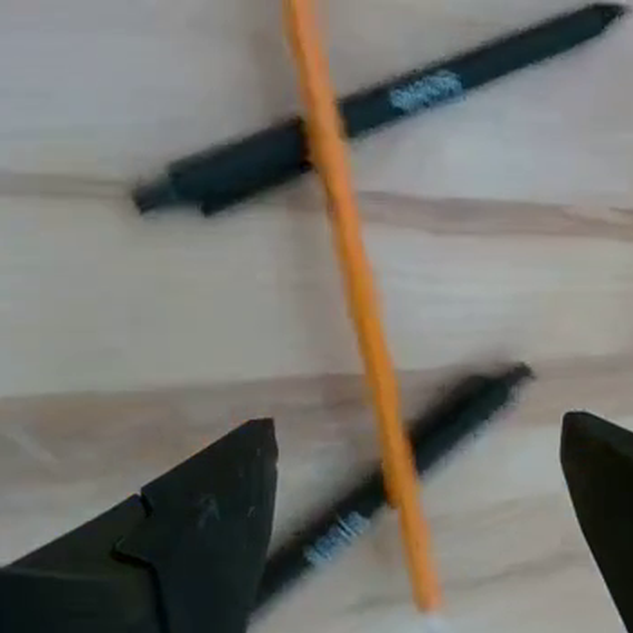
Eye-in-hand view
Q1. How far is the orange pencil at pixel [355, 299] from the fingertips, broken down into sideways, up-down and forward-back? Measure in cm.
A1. 1.2 cm left, 1.5 cm up and 3.6 cm forward.

